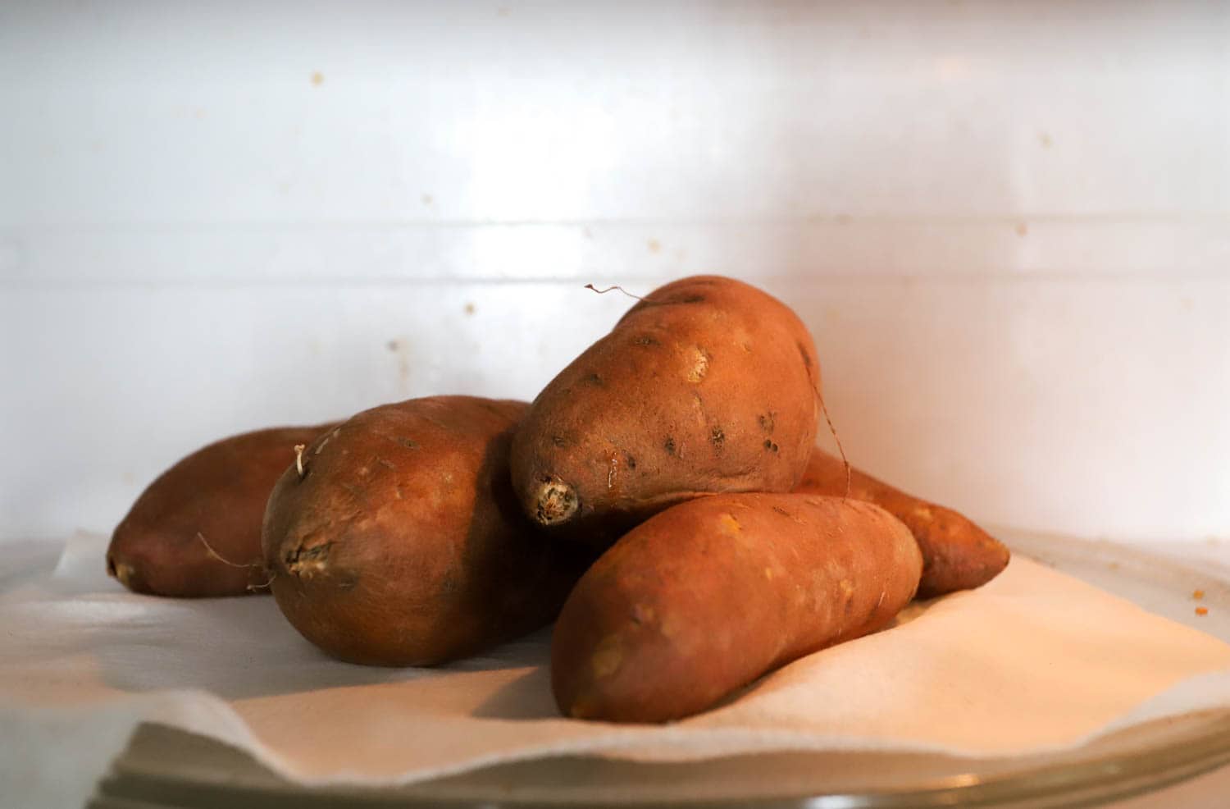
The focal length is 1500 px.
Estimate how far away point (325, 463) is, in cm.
42.5
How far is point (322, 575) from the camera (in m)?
0.409
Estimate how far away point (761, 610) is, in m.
0.394
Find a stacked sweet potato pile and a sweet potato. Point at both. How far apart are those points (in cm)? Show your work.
Stacked sweet potato pile: pixel (575, 516), depth: about 42.3 cm
Sweet potato: pixel (725, 601), depth: about 38.5 cm
Gap across the image: about 4.4 cm
Depth gap = 42.3 - 38.5 = 3.8 cm
Straight-line distance = sqrt(gap across the image^2 + depth gap^2) = sqrt(4.4^2 + 3.8^2) = 5.8 cm
